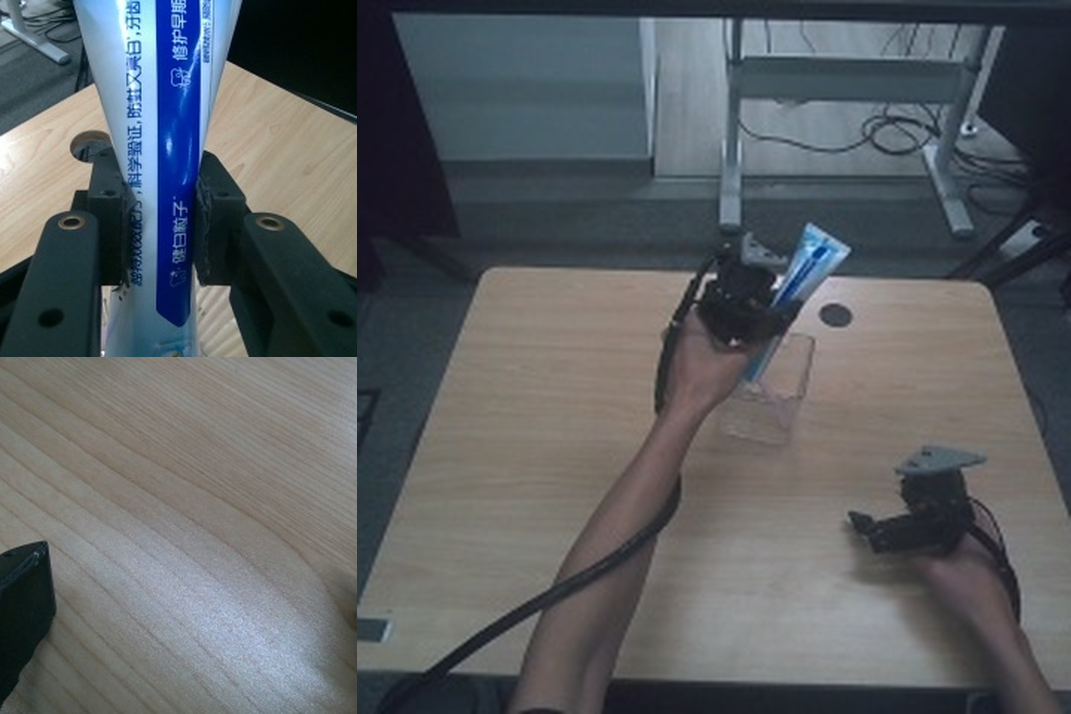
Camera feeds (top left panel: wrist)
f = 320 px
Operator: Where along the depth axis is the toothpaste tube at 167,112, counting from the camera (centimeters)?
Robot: 8.4 cm.
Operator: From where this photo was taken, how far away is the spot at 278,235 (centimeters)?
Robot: 7.5 cm.
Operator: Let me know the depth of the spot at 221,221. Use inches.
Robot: 3.3 in.
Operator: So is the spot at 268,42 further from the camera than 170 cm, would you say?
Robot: No.
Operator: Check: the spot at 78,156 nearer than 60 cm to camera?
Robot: Yes.
